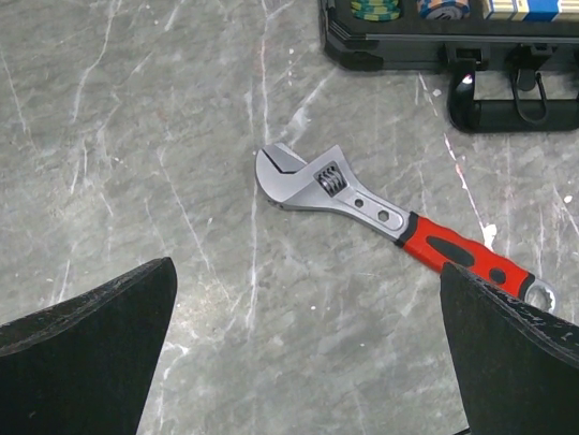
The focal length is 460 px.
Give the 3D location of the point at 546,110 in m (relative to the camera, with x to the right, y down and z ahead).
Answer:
(0.208, -0.087, 0.357)

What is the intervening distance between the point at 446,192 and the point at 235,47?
8.22 inches

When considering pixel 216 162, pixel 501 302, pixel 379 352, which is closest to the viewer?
pixel 501 302

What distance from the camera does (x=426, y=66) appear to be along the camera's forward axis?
371 millimetres

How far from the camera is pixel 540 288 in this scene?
34.3cm

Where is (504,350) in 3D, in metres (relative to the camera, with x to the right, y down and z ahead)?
(0.045, 0.028, 0.094)

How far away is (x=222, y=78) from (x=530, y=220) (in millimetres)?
275

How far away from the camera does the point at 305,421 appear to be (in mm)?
319

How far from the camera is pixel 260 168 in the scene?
346 millimetres

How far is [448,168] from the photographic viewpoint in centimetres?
37.0

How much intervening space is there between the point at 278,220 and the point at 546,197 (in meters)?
0.224

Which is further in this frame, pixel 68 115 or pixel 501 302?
pixel 68 115

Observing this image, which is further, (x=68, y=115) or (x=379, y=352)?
(x=68, y=115)

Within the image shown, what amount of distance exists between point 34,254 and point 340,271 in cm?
21.5

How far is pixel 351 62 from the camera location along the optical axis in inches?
14.24

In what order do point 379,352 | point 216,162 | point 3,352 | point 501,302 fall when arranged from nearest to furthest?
point 3,352 < point 501,302 < point 379,352 < point 216,162

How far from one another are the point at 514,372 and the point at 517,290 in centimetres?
27.8

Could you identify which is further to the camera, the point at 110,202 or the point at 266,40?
the point at 266,40

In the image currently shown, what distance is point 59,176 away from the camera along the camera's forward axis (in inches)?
13.69

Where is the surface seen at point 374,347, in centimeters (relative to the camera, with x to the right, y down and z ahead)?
(6.3, 9.5, 33.3)

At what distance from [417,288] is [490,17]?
0.704 ft

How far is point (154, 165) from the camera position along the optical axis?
35.4 centimetres

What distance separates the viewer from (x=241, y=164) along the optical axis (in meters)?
0.359
